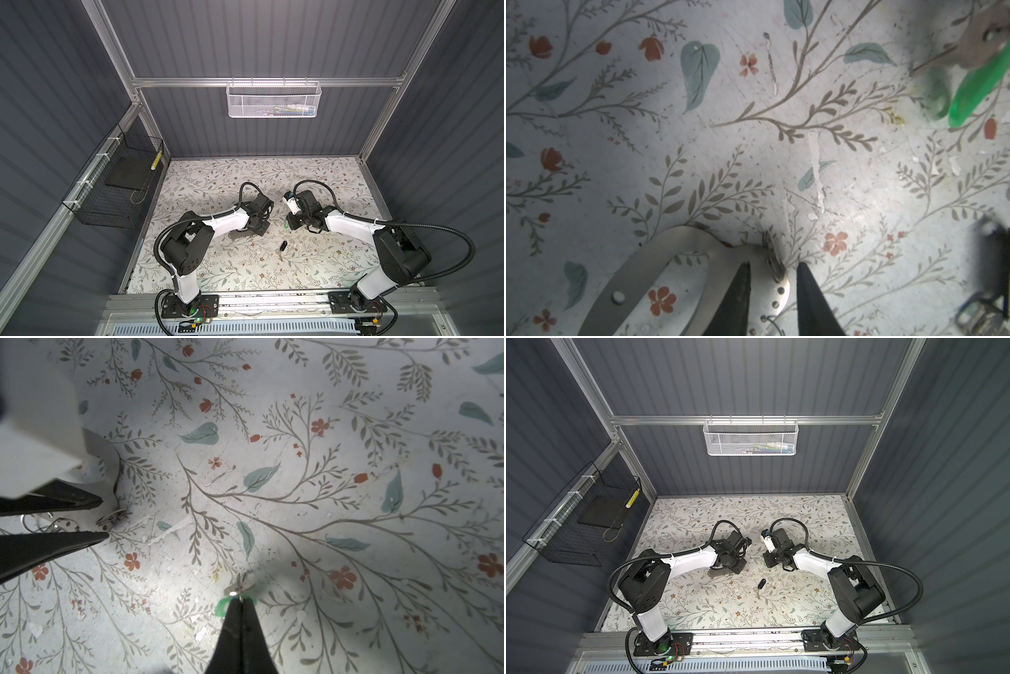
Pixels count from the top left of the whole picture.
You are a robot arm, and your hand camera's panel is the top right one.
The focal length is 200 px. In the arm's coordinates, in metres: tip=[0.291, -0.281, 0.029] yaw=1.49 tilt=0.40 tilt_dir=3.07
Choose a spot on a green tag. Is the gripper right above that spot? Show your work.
Green tag: pixel (981, 86)
Where the gripper would land: (770, 258)
Error right in the picture ~ 0.085 m
Error up in the picture ~ 0.081 m
Picture right, in the arm's axes = (cos(yaw), sin(yaw)) = (cos(1.49), sin(1.49)) = (0.081, 0.997)
Picture up, in the arm's axes = (-sin(yaw), cos(yaw)) = (-0.997, 0.081)
Move = error right * picture right + error up * picture up = 0.085 * (0.081, 0.997) + 0.081 * (-0.997, 0.081) = (-0.074, 0.091) m
New position = tip + move = (0.291, -0.281) + (-0.074, 0.091) = (0.217, -0.190) m
Distance to move = sqrt((-0.074)**2 + 0.091**2) = 0.117 m
Lined up (within 0.02 m)? 0.117 >= 0.02, so no
